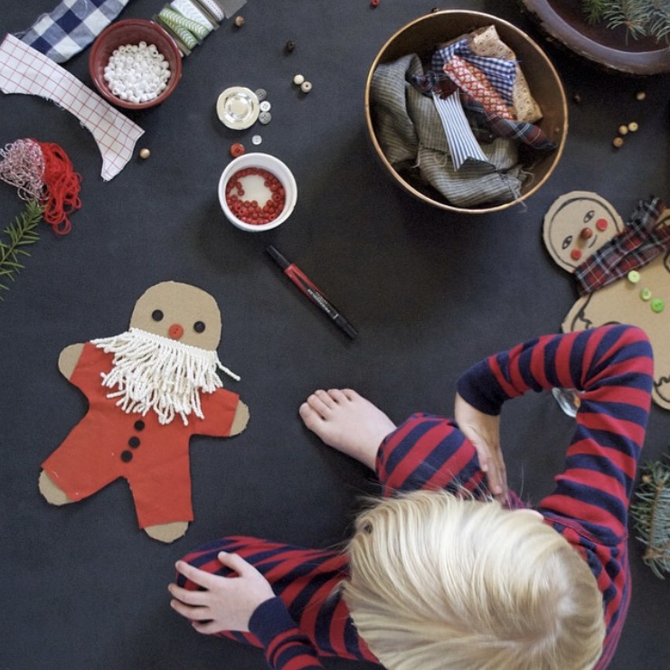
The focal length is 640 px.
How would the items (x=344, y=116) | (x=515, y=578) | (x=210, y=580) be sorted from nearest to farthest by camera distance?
1. (x=515, y=578)
2. (x=210, y=580)
3. (x=344, y=116)

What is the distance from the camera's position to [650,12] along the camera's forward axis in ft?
3.12

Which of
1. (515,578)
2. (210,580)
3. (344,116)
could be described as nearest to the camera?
(515,578)

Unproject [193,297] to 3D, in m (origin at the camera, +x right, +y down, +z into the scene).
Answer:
(-0.22, -0.06, 1.00)

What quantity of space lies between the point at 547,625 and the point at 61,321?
782 millimetres

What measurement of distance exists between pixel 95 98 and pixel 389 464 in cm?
71

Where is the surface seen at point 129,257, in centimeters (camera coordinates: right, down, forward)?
(-32, -12, 100)

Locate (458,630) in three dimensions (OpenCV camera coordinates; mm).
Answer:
(115, 275, 599)

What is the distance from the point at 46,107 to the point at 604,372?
2.94 ft

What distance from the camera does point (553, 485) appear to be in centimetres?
106

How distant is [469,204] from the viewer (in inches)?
38.6

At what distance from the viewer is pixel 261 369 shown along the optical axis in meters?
1.02

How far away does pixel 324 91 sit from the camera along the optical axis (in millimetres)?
1054

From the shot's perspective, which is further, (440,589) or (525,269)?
(525,269)

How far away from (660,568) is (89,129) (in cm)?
114

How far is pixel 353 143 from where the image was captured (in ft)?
3.47

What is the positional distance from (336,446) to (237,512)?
0.61ft

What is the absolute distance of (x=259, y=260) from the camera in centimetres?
103

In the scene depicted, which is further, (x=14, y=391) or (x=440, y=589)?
(x=14, y=391)

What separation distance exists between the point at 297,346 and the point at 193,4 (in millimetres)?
559

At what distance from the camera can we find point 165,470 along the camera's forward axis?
0.98 metres

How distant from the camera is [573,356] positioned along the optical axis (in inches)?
32.3
